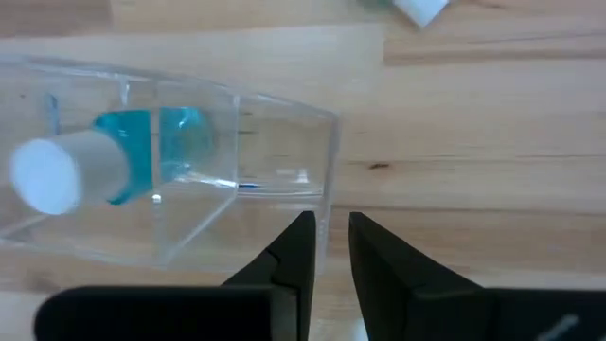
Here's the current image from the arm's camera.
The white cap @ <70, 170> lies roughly 0.082 meters from the fingertips.
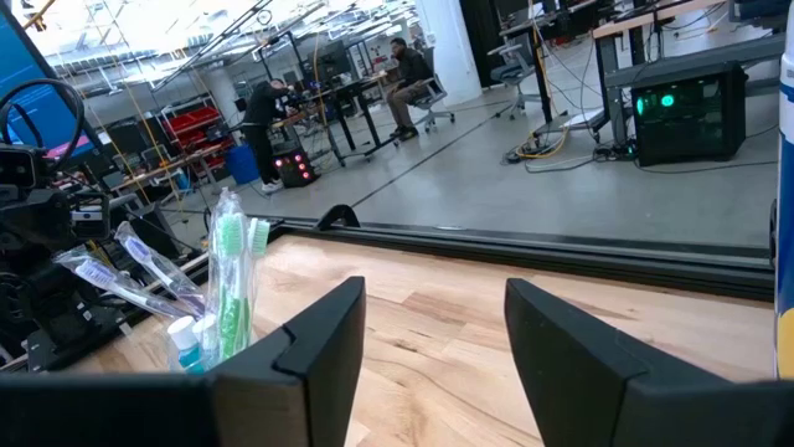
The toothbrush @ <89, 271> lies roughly 0.398 meters from the fingertips.
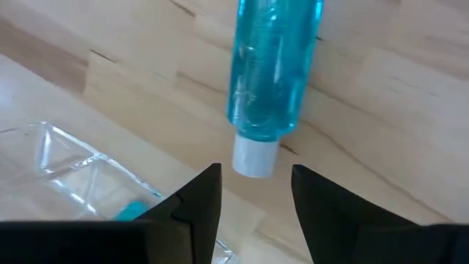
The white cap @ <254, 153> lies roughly 0.013 meters from the fingertips.
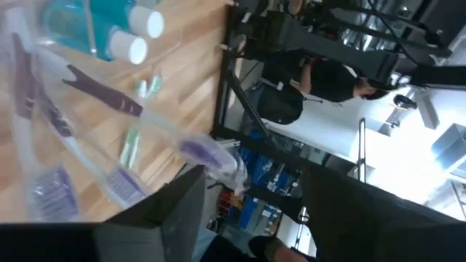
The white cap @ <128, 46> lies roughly 0.153 meters from the fingertips.
